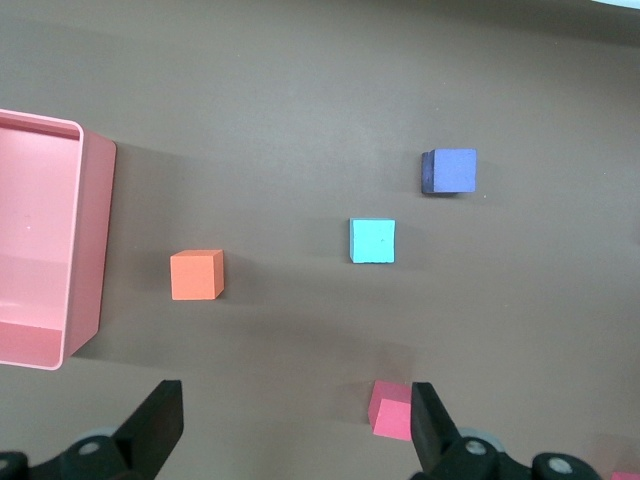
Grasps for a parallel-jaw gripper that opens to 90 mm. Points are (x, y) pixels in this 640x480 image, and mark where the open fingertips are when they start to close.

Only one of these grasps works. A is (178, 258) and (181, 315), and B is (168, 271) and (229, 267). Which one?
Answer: B

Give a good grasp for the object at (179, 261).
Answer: [[188, 246], [211, 300]]

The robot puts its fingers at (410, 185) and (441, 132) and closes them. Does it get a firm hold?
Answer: No

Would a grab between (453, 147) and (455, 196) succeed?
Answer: Yes

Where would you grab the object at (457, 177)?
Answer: [[430, 146], [462, 198]]

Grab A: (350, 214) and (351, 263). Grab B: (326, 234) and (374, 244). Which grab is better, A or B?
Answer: A

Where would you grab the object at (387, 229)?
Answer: [[343, 239], [396, 239]]

